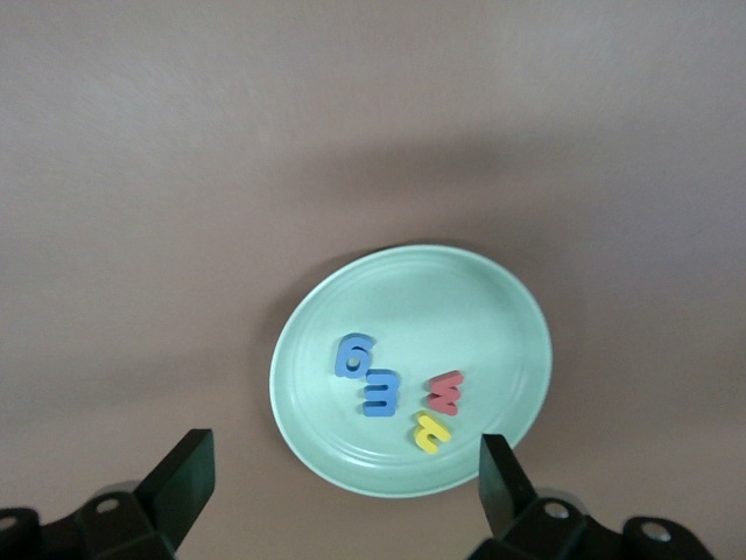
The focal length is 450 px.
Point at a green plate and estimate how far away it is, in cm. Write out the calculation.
Position in the image: (441, 309)
Edges: (299, 456), (520, 283)
Size in the image = √((520 - 299)² + (456 - 283)²) = 281 px
Actual size ≈ 19.7 cm
Depth = focal length × actual size / size in the image = 450 × 19.7 / 281 = 31.5 cm
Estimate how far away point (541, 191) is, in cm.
31.1
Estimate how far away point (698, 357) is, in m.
0.375
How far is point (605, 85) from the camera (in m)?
0.294
